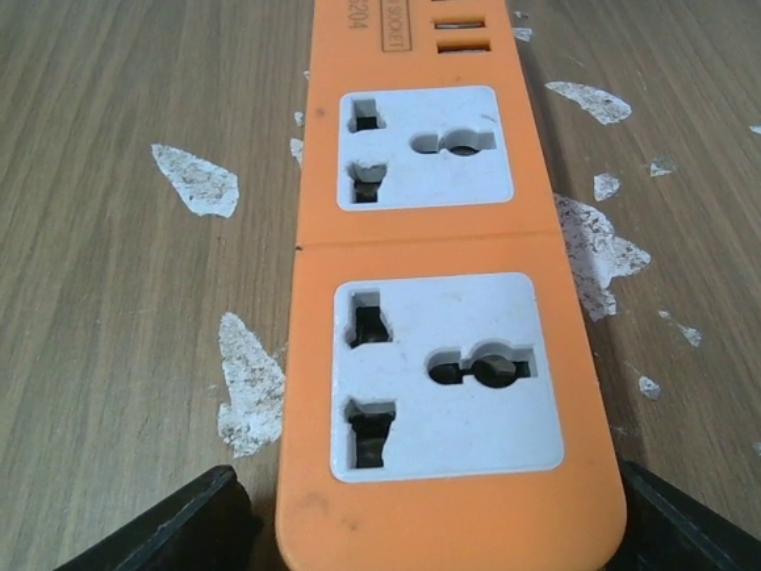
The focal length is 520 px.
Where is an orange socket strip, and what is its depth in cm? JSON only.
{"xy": [360, 532], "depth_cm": 6.9}
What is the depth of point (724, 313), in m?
0.122
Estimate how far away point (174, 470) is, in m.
0.103
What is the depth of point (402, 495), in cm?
7.1
